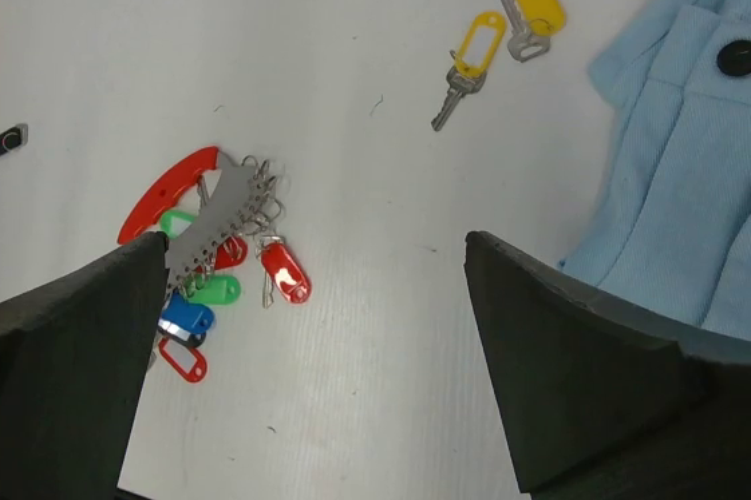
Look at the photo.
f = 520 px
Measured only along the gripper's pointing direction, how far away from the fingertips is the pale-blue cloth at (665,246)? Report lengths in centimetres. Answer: Roughly 5.3 centimetres.
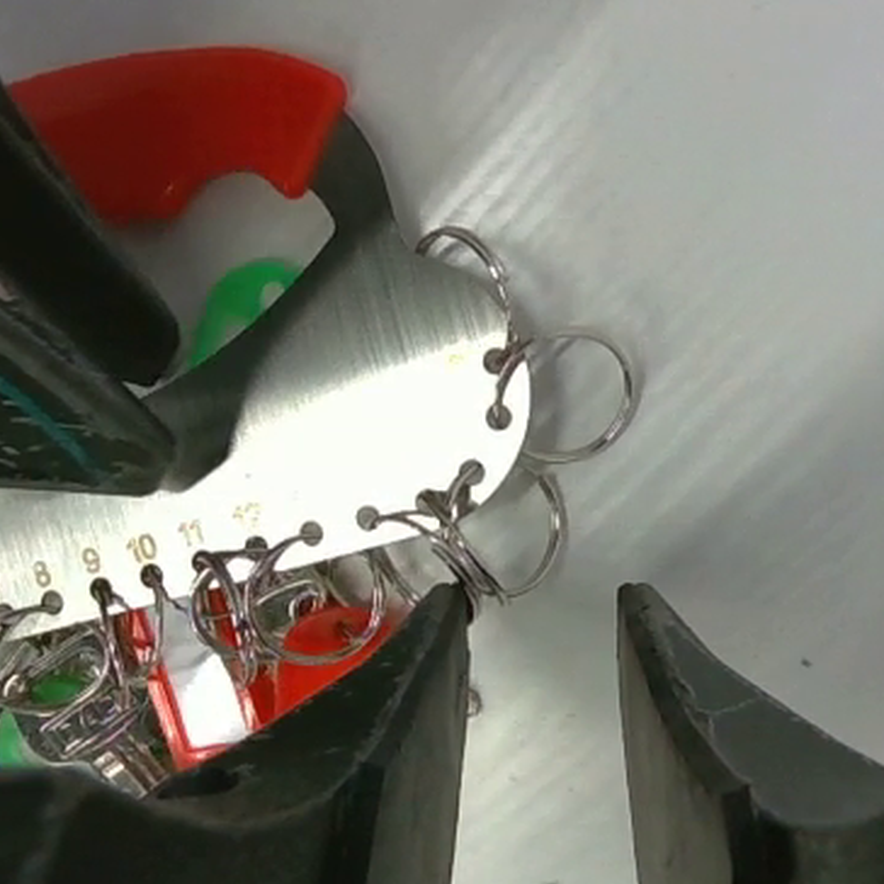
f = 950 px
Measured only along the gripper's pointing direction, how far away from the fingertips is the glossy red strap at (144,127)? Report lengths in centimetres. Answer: Roughly 6.0 centimetres.
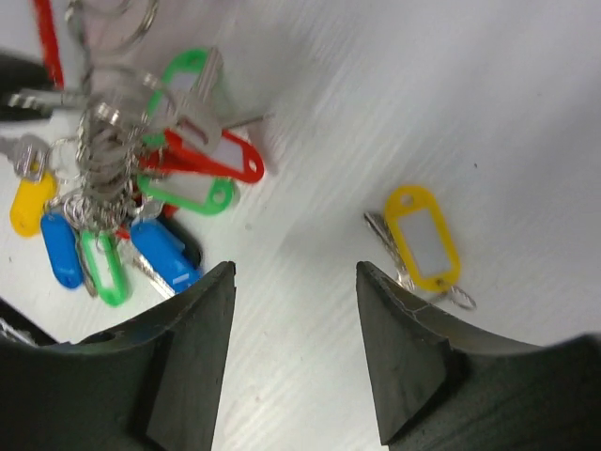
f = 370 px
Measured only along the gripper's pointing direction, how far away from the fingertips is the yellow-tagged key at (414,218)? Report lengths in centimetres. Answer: Roughly 2.1 centimetres.
